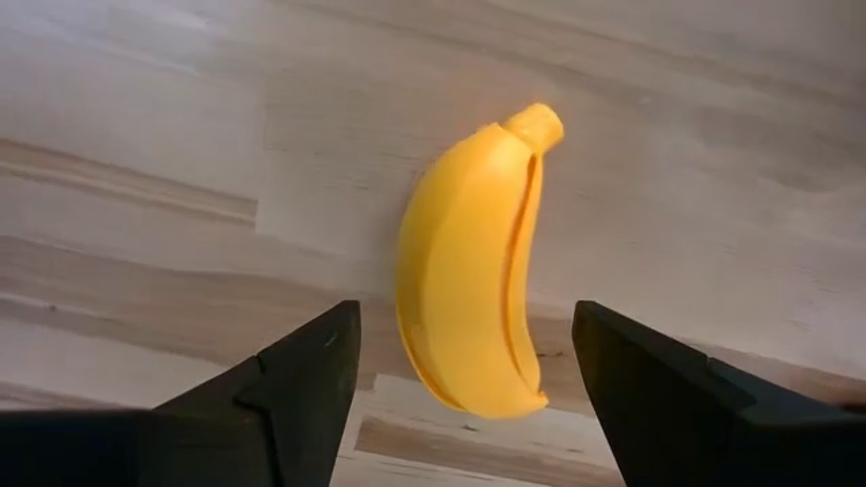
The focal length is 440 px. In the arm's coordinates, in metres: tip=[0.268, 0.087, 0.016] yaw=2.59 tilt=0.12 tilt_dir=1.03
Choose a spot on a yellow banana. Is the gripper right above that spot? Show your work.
Yellow banana: pixel (472, 283)
Where the gripper would land: (476, 323)
Gap right in the picture: about -0.002 m
Gap up in the picture: about 0.012 m
Picture right, in the arm's axes = (cos(yaw), sin(yaw)) = (cos(2.59), sin(2.59)) = (-0.852, 0.524)
Picture up, in the arm's axes = (-sin(yaw), cos(yaw)) = (-0.524, -0.852)
Move = gap right * picture right + gap up * picture up = -0.002 * (-0.852, 0.524) + 0.012 * (-0.524, -0.852) = (-0.005, -0.011) m
Goal = tip + move = (0.268, 0.087) + (-0.005, -0.011) = (0.263, 0.076) m
Distance to move = sqrt((-0.005)^2 + (-0.011)^2) = 0.012 m
Lined up (within 0.02 m)? 0.012 < 0.02, so yes
